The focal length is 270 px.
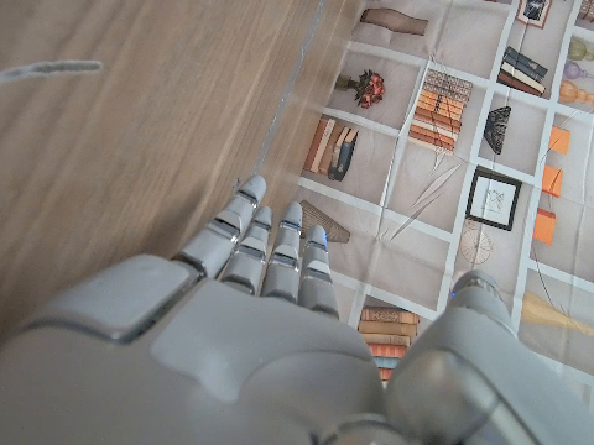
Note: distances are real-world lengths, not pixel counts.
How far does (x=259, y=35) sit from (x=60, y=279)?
192 millimetres

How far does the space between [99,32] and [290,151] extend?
0.335 meters

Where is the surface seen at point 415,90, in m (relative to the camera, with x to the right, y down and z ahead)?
(0.271, -0.278, 0.632)

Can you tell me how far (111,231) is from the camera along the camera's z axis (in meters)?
0.125

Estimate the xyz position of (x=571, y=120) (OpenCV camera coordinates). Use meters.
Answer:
(0.615, -0.211, 0.607)

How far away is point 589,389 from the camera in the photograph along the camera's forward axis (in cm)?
48.1

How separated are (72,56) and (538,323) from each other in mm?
716

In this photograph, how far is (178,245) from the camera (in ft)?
0.604

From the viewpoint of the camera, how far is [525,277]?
52.8 centimetres

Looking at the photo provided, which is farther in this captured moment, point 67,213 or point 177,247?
point 177,247

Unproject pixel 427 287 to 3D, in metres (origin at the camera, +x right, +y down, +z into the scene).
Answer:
(0.256, 0.118, 0.527)

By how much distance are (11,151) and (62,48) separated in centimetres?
3.2

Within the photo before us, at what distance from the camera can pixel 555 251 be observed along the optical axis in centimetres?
53.9

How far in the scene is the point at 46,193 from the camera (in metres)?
0.093

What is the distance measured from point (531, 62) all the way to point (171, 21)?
0.842 m

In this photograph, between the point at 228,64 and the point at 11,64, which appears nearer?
the point at 11,64

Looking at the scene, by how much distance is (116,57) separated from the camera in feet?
0.341

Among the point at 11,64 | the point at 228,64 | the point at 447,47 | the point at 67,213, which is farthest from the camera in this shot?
the point at 447,47

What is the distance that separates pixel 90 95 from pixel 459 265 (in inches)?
23.68

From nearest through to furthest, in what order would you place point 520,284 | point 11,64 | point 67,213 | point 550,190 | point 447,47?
point 11,64
point 67,213
point 520,284
point 550,190
point 447,47

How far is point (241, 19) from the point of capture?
18.0 cm

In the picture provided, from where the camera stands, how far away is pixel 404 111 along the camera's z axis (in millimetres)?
620

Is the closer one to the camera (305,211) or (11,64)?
(11,64)
